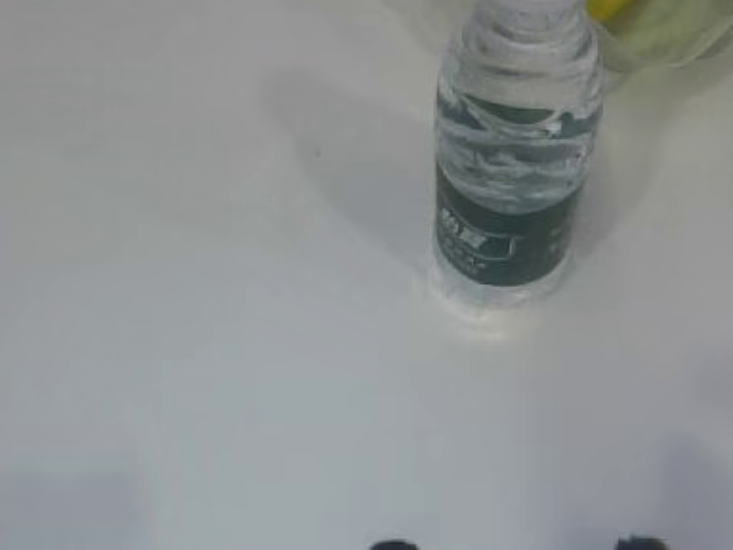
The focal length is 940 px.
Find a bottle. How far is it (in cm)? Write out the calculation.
Position in the image: (520, 86)
Edges: (435, 118), (598, 121)
Apparent span = √((598 - 435)² + (121 - 118)²) = 163 px
True span ≈ 5.5 cm
Depth = focal length · true span / apparent span = 940 · 5.5 / 163 = 31.7 cm
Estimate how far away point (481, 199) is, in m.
0.336
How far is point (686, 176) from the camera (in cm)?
45.0
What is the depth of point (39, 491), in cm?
36.2
